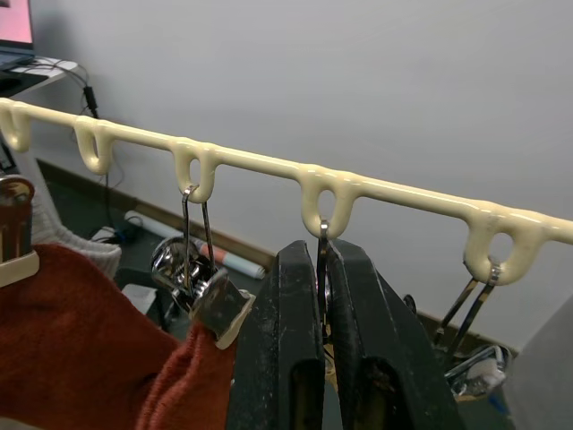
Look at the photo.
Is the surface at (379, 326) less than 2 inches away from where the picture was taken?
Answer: No
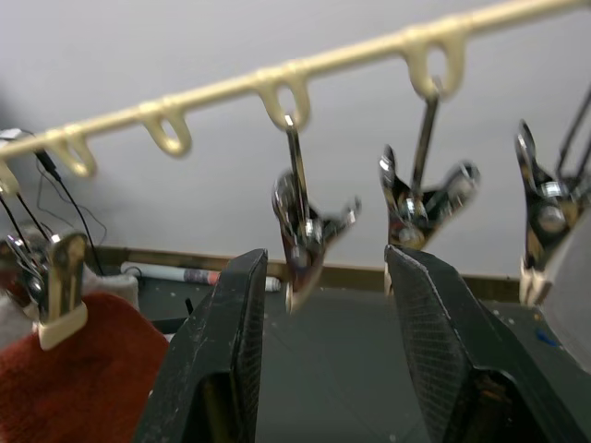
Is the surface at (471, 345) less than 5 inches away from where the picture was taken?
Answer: Yes
